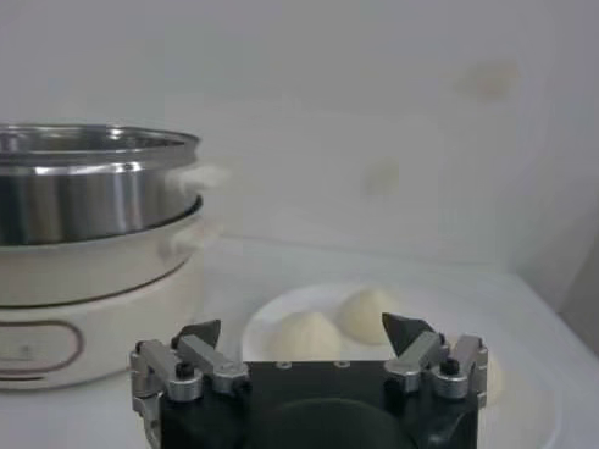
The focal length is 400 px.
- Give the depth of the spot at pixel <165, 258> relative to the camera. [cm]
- Around 39.9 centimetres.
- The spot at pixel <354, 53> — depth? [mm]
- Somewhere near 684 millimetres.
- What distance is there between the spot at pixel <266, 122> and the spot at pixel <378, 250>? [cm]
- Looks like 31.9 centimetres.
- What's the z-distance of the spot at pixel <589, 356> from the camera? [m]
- I'd say 0.483 metres.
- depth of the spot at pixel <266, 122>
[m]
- Its depth is about 0.743 metres.
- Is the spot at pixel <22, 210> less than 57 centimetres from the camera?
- yes
